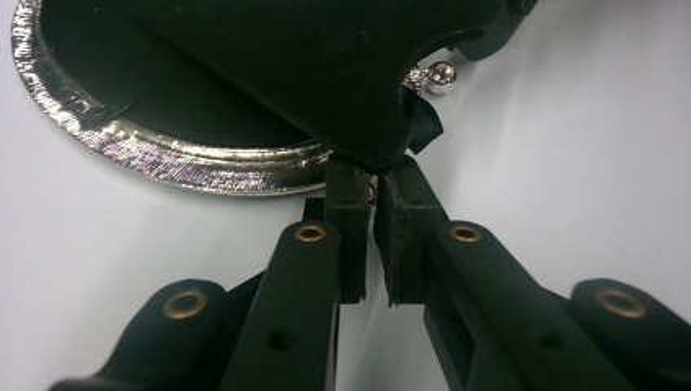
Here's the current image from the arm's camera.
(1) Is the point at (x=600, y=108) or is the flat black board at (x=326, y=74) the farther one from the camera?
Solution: the point at (x=600, y=108)
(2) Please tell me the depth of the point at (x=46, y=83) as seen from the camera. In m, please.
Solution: 0.129 metres
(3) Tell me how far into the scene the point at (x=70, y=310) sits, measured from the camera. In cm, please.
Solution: 10.1 centimetres
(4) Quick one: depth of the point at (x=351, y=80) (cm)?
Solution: 9.9 centimetres
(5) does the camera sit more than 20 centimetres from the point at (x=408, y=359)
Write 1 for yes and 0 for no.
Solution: 0
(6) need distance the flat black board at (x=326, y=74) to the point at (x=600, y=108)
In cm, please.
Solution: 11.4 centimetres
